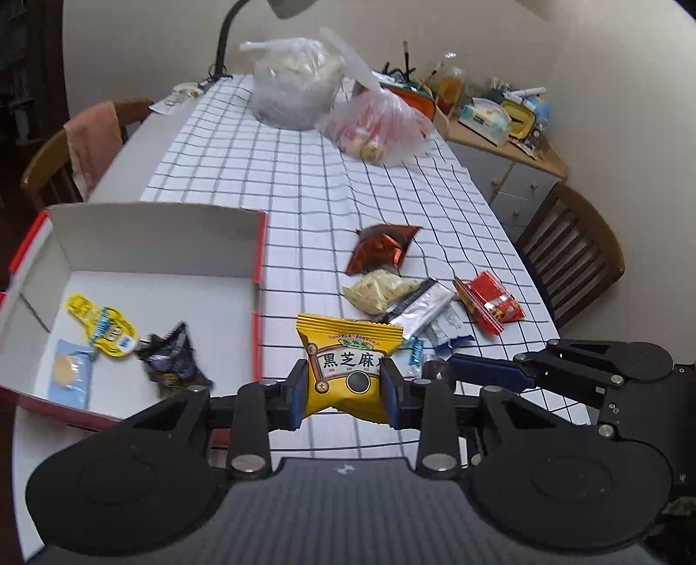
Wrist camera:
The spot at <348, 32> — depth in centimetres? 78.9 cm
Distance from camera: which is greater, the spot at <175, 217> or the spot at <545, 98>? the spot at <545, 98>
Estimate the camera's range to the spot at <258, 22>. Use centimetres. 71.2 cm
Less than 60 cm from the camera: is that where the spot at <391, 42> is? no
